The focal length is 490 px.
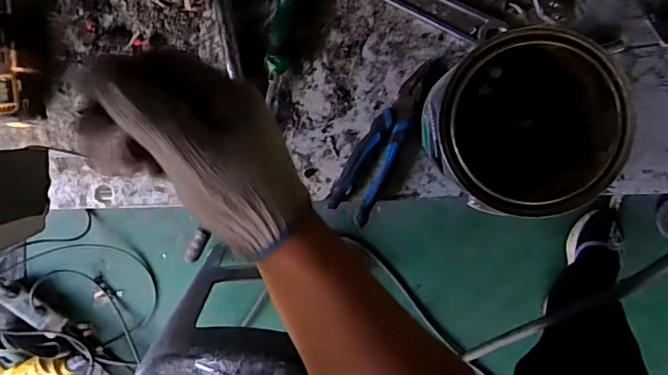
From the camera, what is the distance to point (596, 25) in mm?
540

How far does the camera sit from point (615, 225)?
1.07 metres

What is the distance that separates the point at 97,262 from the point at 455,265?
827 millimetres

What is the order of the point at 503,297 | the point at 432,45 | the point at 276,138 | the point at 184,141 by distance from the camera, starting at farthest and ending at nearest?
the point at 503,297 → the point at 432,45 → the point at 276,138 → the point at 184,141

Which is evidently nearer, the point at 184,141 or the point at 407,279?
the point at 184,141

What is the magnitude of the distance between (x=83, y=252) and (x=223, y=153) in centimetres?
105.5

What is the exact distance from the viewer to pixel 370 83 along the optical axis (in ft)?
1.86

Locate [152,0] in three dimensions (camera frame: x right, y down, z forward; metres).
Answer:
(-0.216, -0.223, 0.568)

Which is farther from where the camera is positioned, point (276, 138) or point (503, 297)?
point (503, 297)

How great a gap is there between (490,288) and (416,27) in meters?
0.70

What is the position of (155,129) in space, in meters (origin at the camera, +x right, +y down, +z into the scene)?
(-0.094, -0.030, 0.254)

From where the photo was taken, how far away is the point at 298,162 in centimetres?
57.9

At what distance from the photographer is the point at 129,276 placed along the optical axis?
1155mm

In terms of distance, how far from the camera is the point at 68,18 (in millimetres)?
577

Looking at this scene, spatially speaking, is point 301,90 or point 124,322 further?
point 124,322

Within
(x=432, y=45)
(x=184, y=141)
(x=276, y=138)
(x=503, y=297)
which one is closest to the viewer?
(x=184, y=141)

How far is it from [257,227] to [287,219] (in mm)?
18

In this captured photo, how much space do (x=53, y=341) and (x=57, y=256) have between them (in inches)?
7.47

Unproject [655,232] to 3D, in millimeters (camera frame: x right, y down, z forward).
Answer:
(683, 95, 1049)

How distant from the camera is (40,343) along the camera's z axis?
113.9 centimetres

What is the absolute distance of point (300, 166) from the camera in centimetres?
57.9

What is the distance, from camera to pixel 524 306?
1.06m

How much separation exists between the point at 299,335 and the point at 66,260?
1025 millimetres
